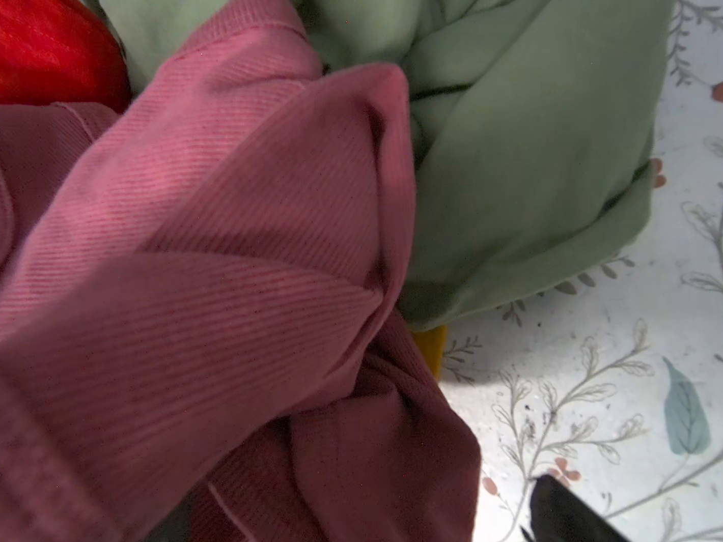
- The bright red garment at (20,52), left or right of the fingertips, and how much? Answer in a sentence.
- With respect to the gripper tips, the lateral displacement of the bright red garment at (20,52) is 0.131 m left.
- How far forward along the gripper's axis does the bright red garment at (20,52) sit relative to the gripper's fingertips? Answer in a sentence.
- Depth-wise, along the approach, the bright red garment at (20,52) lies in front of the fingers by 0.099 m.
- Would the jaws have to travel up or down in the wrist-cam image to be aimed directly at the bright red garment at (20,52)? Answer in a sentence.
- Judging by the wrist camera, the tool tip reaches alignment with the bright red garment at (20,52) by moving up.
